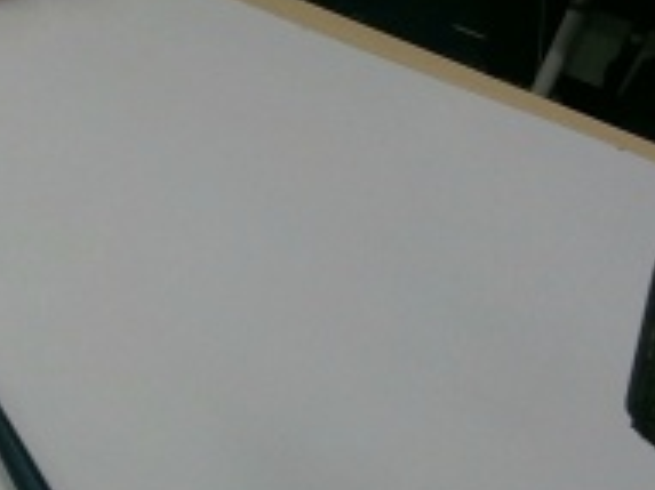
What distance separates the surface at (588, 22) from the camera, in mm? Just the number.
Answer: 1628
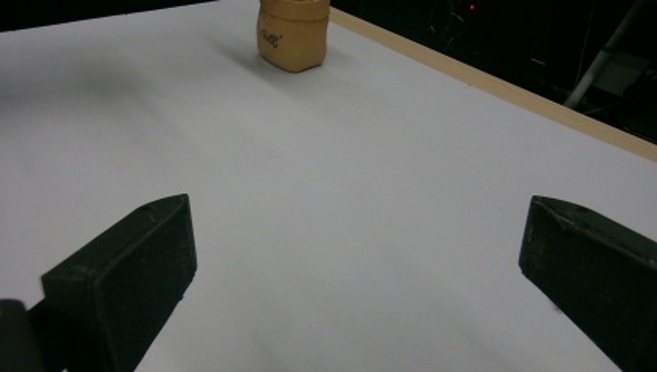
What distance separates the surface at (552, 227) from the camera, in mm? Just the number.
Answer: 80
